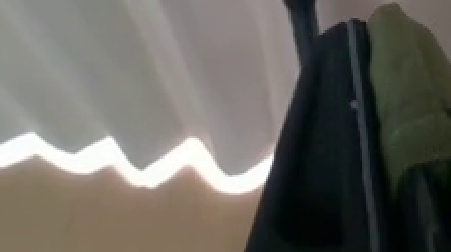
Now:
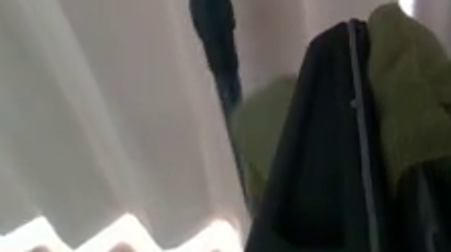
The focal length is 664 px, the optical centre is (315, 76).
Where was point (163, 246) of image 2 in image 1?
[228, 172]
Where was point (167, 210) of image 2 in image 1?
[232, 136]
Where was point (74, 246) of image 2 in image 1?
[141, 167]
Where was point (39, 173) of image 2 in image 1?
[108, 94]
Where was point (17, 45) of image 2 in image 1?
out of view
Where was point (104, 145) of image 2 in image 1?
[172, 70]
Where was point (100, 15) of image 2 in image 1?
out of view
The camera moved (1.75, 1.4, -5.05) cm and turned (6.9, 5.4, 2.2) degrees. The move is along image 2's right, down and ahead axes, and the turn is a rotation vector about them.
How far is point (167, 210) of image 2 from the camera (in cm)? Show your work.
In image 1: (232, 136)
Lens distortion: small
With the camera's turn undone = (232, 136) rotated by (-6.9, -5.4, -2.2) degrees = (169, 224)
Parallax in y = 224 - 210 = 14 px
Pixels from centre = 224 - 76 = 148 px
Depth = (focal length * move down - pixels from centre * move ahead) / parallax = (664 * 1.4 - 148 * (-5.05)) / 14 = (929.6 - (-747.4)) / 14 = 1677 / 14 = 119.8 cm
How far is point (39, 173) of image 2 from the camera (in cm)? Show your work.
In image 1: (108, 94)
Lens distortion: small
With the camera's turn undone = (108, 94) rotated by (-6.9, -5.4, -2.2) degrees = (37, 186)
Parallax in y = 186 - 173 = 13 px
Pixels from centre = 186 - 76 = 110 px
Depth = (focal length * move down - pixels from centre * move ahead) / parallax = (664 * 1.4 - 110 * (-5.05)) / 13 = (929.6 - (-555.5)) / 13 = 1485.1 / 13 = 114.2 cm
